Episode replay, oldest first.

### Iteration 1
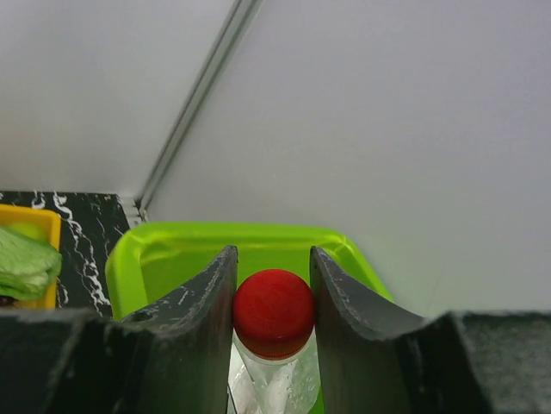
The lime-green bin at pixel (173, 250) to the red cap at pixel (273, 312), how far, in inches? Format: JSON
{"estimate_in": 7.4}
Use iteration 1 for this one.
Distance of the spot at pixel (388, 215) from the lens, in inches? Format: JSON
{"estimate_in": 16.3}

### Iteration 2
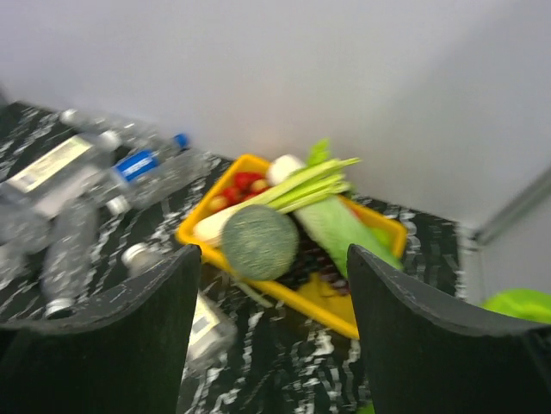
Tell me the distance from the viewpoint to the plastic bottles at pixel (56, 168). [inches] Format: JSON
{"estimate_in": 24.3}
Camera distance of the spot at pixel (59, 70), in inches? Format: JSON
{"estimate_in": 28.0}

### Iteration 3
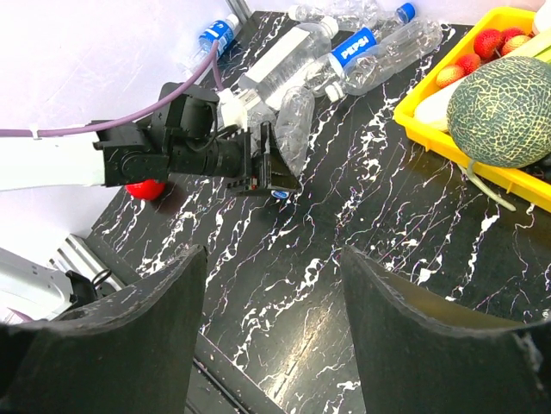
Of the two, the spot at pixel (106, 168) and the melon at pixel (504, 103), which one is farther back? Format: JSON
{"estimate": "spot at pixel (106, 168)"}
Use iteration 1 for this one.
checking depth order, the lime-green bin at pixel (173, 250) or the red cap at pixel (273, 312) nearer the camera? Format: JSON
{"estimate": "red cap"}
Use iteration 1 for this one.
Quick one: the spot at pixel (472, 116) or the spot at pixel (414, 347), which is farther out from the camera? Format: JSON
{"estimate": "spot at pixel (472, 116)"}
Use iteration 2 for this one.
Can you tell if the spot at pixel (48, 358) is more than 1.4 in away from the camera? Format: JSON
{"estimate": true}
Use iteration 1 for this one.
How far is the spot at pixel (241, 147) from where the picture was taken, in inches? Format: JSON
{"estimate_in": 23.7}
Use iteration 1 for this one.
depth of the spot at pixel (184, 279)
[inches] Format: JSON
{"estimate_in": 12.5}
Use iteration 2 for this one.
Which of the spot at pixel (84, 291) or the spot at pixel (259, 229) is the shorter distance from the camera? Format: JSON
{"estimate": "spot at pixel (259, 229)"}
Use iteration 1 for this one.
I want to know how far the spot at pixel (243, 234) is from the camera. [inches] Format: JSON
{"estimate_in": 12.8}
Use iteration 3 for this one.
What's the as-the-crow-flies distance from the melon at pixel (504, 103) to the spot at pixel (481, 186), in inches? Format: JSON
{"estimate_in": 6.3}
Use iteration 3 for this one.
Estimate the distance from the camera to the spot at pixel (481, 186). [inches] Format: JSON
{"estimate_in": 18.1}
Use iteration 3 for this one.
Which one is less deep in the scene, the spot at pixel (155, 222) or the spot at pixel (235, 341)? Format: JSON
{"estimate": "spot at pixel (235, 341)"}
